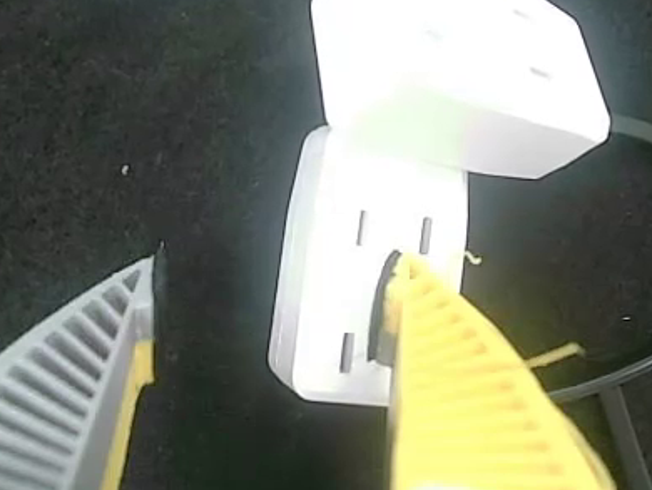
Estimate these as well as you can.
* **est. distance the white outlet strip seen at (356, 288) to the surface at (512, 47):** 4.8 cm
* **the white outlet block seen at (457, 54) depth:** 12.0 cm
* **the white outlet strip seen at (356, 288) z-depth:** 13.6 cm
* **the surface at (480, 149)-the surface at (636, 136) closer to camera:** The surface at (480, 149)
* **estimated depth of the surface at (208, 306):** 14.9 cm
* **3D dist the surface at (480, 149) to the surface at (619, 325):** 6.4 cm
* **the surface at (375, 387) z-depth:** 13.8 cm
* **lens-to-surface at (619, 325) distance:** 17.4 cm
